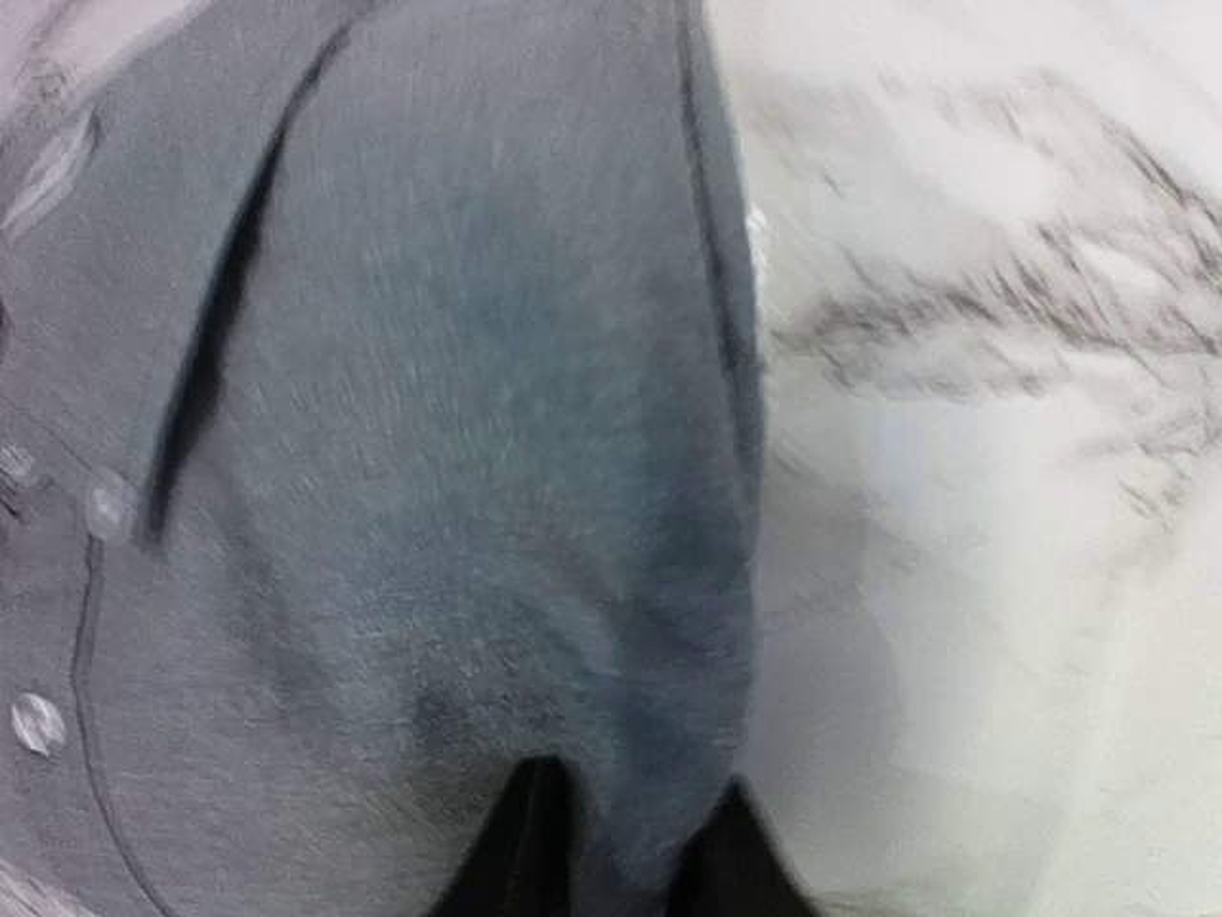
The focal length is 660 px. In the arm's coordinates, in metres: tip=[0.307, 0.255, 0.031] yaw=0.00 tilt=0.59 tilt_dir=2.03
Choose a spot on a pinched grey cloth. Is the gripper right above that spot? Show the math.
Pinched grey cloth: pixel (379, 371)
Spot straight below the gripper: (602, 786)
Gap right in the picture: about -0.036 m
Gap up in the picture: about 0.066 m
Picture right, in the arm's axes = (cos(yaw), sin(yaw)) = (cos(0.00), sin(0.00)) = (1.000, 0.000)
Picture up, in the arm's axes = (-sin(yaw), cos(yaw)) = (0.000, 1.000)
Move = gap right * picture right + gap up * picture up = -0.036 * (1.000, 0.000) + 0.066 * (0.000, 1.000) = (-0.036, 0.066) m
Goal = tip + move = (0.307, 0.255) + (-0.036, 0.066) = (0.271, 0.321) m
Length of the move = sqrt((-0.036)^2 + 0.066^2) = 0.075 m
Lined up (within 0.02 m)? 0.075 >= 0.02, so no
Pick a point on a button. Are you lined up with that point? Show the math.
Button: pixel (111, 497)
Spot straight below the gripper: (602, 786)
Gap right in the picture: about -0.105 m
Gap up in the picture: about 0.045 m
Picture right, in the arm's axes = (cos(yaw), sin(yaw)) = (cos(0.00), sin(0.00)) = (1.000, 0.000)
Picture up, in the arm's axes = (-sin(yaw), cos(yaw)) = (0.000, 1.000)
Move = gap right * picture right + gap up * picture up = -0.105 * (1.000, 0.000) + 0.045 * (0.000, 1.000) = (-0.105, 0.045) m
Goal = tip + move = (0.307, 0.255) + (-0.105, 0.045) = (0.202, 0.300) m
Length of the move = sqrt((-0.105)^2 + 0.045^2) = 0.114 m
Lined up (within 0.02 m)? 0.114 >= 0.02, so no
